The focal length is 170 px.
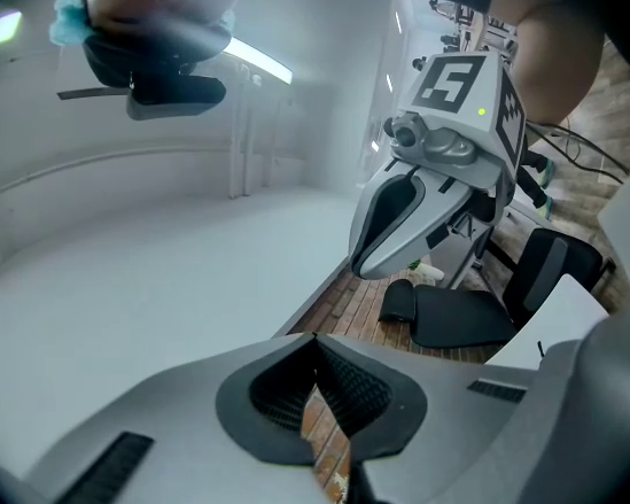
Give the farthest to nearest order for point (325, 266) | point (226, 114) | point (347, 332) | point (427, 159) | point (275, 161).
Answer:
point (275, 161)
point (226, 114)
point (325, 266)
point (347, 332)
point (427, 159)

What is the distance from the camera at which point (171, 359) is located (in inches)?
13.82

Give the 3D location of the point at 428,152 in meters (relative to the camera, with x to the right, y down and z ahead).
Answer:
(0.090, -0.078, 0.111)

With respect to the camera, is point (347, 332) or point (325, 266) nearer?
point (347, 332)

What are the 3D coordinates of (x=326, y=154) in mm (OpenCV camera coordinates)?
(215, -1803, 2935)

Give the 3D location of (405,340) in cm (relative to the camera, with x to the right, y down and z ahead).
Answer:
(44.3, 43.4, 74.3)

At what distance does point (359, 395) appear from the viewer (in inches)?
2.79

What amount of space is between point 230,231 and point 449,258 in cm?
159.9

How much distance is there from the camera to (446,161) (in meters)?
0.103

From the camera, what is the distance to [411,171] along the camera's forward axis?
13.2cm

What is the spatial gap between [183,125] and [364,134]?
2.702m

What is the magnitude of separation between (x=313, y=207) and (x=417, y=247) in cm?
183.8

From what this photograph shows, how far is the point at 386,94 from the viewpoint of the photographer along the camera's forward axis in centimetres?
255.9

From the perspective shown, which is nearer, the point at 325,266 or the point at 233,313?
the point at 233,313

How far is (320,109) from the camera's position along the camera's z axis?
258.1 cm

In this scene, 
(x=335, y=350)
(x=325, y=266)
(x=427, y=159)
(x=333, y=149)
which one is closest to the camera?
(x=335, y=350)

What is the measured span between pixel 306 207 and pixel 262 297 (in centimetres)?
136.9

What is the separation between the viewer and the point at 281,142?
230.5 centimetres

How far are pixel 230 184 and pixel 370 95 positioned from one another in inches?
108.89

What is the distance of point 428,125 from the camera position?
104mm

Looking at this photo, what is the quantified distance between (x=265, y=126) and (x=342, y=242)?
1914mm

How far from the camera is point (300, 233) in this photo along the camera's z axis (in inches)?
48.32

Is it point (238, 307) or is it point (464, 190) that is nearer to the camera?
point (464, 190)
